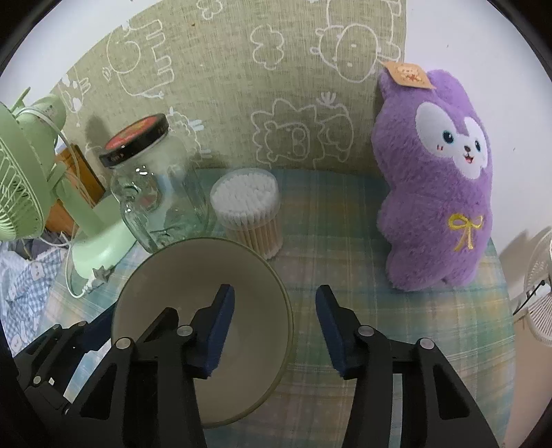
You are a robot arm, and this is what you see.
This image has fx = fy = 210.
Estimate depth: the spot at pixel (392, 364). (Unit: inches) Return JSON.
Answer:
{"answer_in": 2.1}
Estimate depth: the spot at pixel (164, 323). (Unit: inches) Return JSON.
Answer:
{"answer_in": 4.1}
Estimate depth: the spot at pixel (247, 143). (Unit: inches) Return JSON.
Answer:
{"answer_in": 10.2}
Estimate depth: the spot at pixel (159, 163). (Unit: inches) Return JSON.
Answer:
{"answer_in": 5.9}
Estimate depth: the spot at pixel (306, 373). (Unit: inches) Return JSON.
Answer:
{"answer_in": 5.6}
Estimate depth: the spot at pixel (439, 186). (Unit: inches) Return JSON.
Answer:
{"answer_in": 4.8}
